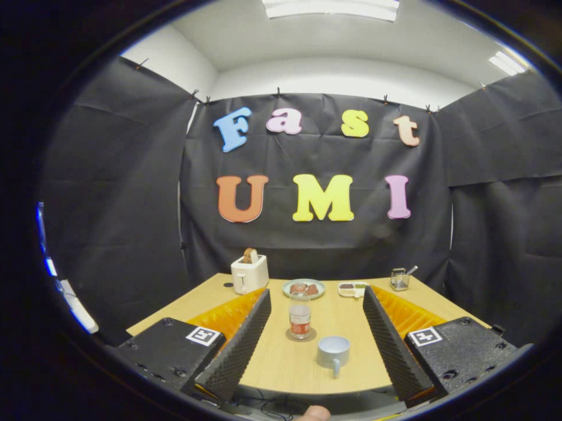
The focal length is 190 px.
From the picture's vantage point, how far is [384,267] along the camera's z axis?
994 millimetres

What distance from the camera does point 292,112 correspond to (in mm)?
1140

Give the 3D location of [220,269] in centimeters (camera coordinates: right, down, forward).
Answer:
(-40.1, 42.7, 114.6)

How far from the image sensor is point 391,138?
1030 millimetres

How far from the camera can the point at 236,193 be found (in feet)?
3.753

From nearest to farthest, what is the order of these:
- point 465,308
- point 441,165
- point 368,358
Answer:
point 368,358, point 465,308, point 441,165

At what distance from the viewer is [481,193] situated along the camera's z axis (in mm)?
647

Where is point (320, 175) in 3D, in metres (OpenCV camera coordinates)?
(0.226, -0.236, 1.092)

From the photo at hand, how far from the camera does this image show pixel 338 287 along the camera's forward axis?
0.806 metres

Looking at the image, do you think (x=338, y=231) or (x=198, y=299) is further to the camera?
(x=338, y=231)

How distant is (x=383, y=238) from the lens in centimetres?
100.4

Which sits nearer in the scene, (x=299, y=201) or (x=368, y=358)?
(x=368, y=358)

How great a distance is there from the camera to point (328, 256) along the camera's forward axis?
1.034m

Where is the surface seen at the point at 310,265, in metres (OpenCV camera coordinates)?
(0.161, 0.362, 1.044)

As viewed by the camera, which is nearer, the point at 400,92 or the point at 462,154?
the point at 462,154

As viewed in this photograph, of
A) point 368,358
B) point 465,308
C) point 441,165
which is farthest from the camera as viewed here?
point 441,165

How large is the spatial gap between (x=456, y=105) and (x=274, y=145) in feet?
4.586

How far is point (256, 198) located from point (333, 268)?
649 mm

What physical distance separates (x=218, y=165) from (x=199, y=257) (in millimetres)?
687

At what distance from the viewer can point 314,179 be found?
1093mm

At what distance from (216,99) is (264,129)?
622 millimetres

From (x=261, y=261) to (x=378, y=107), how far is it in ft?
4.542

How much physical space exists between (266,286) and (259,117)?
118.3 cm
